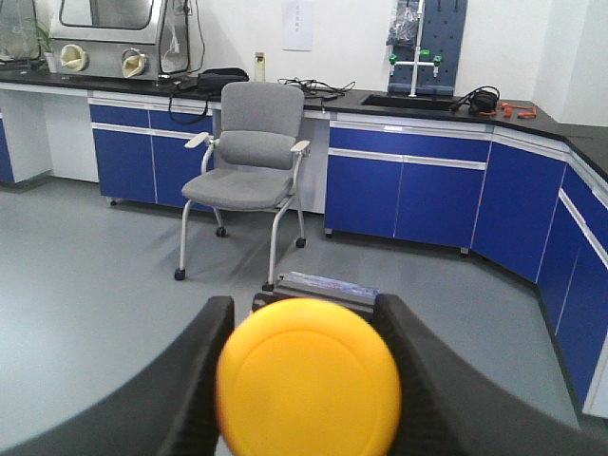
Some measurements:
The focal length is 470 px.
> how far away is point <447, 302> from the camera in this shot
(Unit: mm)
That's 2115mm.
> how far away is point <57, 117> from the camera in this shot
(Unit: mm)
That's 3138mm.
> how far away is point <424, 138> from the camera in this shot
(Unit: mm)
That's 2325mm.
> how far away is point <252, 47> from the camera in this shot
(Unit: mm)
That's 3107mm.
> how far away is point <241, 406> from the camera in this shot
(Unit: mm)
That's 95mm.
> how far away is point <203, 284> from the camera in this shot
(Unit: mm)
That's 2169mm.
